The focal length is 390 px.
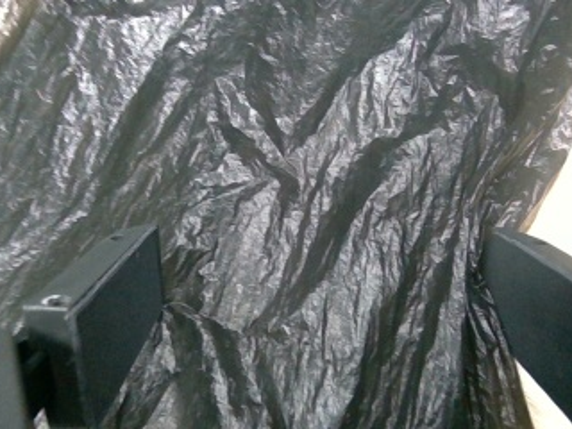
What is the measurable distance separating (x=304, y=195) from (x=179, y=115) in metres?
0.051

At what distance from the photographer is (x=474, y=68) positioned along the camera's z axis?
12.6 centimetres

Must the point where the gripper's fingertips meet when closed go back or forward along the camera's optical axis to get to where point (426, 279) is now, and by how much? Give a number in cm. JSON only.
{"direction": "back", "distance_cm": 2.5}

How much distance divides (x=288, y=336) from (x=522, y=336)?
2.11 inches

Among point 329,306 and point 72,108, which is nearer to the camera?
point 329,306

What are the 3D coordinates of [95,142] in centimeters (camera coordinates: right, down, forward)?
(-6.3, -2.4, 12.7)

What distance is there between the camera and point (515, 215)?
0.300ft

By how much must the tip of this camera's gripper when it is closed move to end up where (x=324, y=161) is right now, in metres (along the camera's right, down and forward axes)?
(0.005, -0.023, 0.007)

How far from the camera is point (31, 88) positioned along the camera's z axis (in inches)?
5.42

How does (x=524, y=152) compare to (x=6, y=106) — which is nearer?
(x=524, y=152)

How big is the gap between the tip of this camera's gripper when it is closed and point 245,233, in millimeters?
19

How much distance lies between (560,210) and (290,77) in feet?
0.285

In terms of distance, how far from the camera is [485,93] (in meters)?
0.120

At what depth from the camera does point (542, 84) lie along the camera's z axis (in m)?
0.119

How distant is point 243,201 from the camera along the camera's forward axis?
0.117 meters

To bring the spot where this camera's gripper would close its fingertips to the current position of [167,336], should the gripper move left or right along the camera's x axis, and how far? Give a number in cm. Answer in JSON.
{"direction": "left", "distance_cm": 3.5}

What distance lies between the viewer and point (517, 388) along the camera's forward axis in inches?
3.17

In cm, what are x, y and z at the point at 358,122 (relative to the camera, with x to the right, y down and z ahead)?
(2.3, -2.9, 12.4)

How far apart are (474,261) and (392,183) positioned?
0.086ft

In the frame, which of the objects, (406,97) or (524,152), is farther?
(406,97)

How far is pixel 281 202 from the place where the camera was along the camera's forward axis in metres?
0.116

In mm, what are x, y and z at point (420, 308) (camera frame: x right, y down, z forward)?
(30, 21, 85)

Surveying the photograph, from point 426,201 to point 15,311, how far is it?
102 mm

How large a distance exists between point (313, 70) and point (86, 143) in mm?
80

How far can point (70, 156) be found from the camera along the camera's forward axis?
0.125 m
